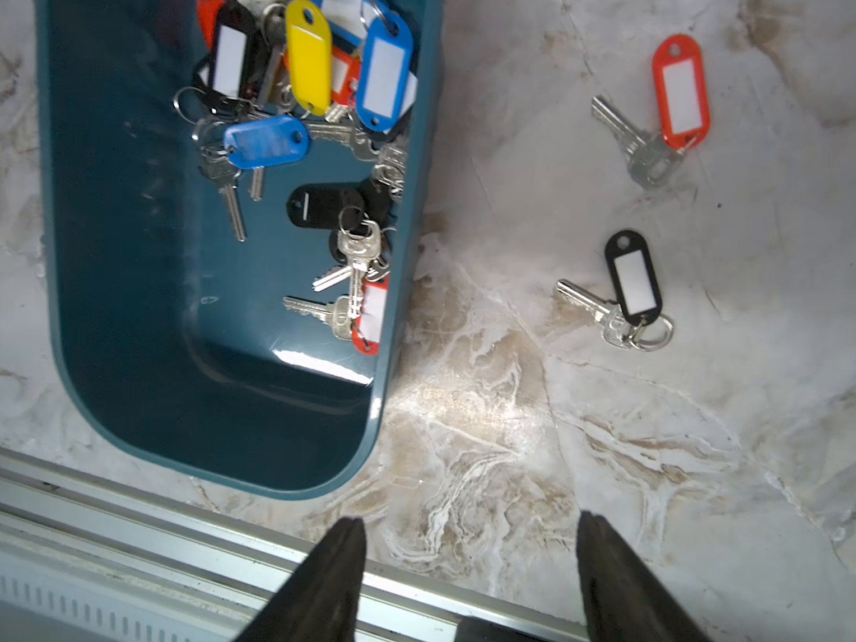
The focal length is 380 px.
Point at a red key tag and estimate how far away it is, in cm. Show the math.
Location: (677, 60)
Endpoints: (657, 95), (706, 88)
Size in the image = sqrt((706 - 657)^2 + (95 - 88)^2) = 49 px
Real size ≈ 2.3 cm
Distance = focal length * real size / size in the image = 380 * 2.3 / 49 = 17.8 cm
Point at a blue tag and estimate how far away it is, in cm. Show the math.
Location: (269, 142)
Endpoints: (226, 149), (308, 135)
Size in the image = sqrt((308 - 226)^2 + (149 - 135)^2) = 83 px
Real size ≈ 4.8 cm
Distance = focal length * real size / size in the image = 380 * 4.8 / 83 = 22.0 cm
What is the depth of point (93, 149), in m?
0.176
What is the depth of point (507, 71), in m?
0.193
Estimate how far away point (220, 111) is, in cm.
21.1
